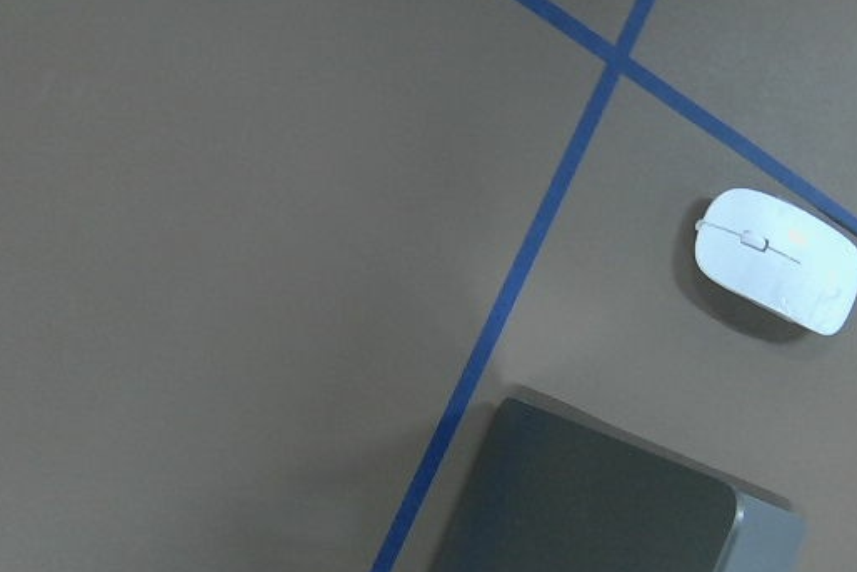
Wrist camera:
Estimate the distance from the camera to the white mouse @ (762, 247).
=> 42 cm.
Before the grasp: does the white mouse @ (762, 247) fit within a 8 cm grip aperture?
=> Yes.
